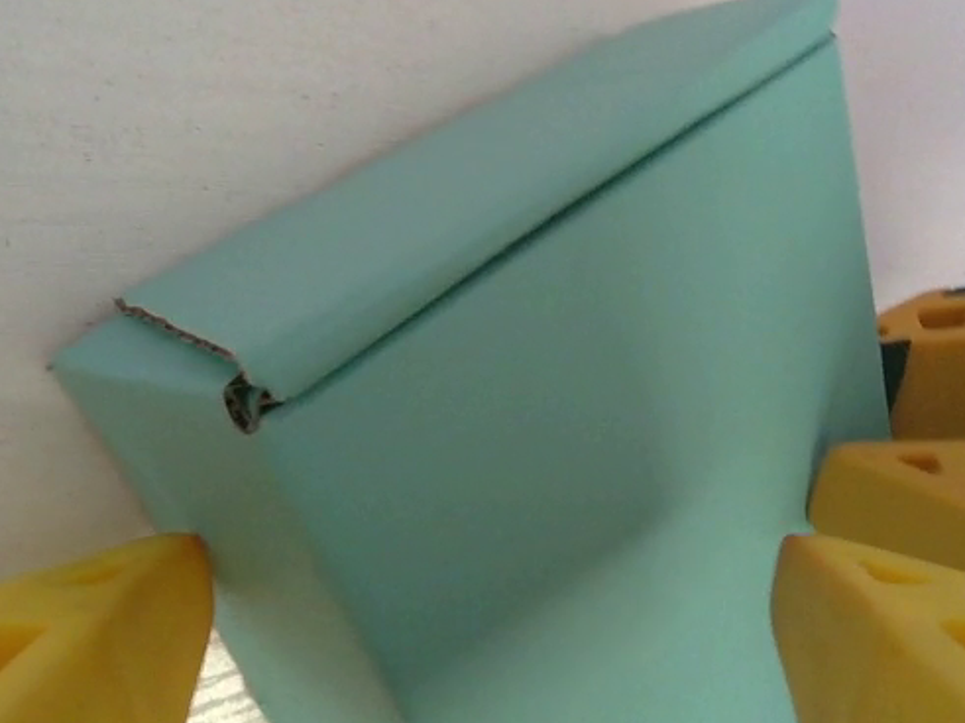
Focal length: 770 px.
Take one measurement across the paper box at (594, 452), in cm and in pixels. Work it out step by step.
Physical size ≈ 10.6 cm
Opposite edges: (229, 644), (871, 307)
Size in the image = √((871 - 229)² + (644 - 307)²) = 725 px
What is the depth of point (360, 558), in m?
0.071
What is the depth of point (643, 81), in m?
0.097
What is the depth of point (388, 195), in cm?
9.2
